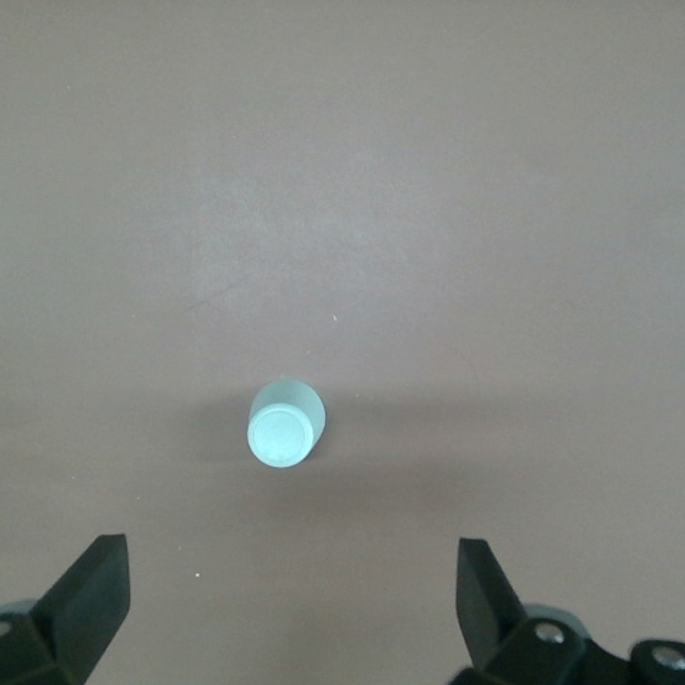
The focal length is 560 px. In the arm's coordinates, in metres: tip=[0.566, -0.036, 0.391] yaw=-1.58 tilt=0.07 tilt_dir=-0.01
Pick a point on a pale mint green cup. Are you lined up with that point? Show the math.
Pale mint green cup: at (288, 424)
Where the gripper would land: (321, 390)
Offset right in the image ~ -0.027 m
Offset up in the image ~ -0.017 m
Image right, in the arm's axes = (cos(yaw), sin(yaw)) = (cos(-1.58), sin(-1.58)) = (-0.009, -1.000)
Image up, in the arm's axes = (-sin(yaw), cos(yaw)) = (1.000, -0.009)
Move = offset right * image right + offset up * image up = -0.027 * (-0.009, -1.000) + (-0.017) * (1.000, -0.009) = (-0.017, 0.027) m
Goal = tip + move = (0.566, -0.036) + (-0.017, 0.027) = (0.549, -0.009) m
Distance to move = sqrt((-0.017)**2 + 0.027**2) = 0.032 m
Lined up (within 0.02 m)? 0.032 >= 0.02, so no
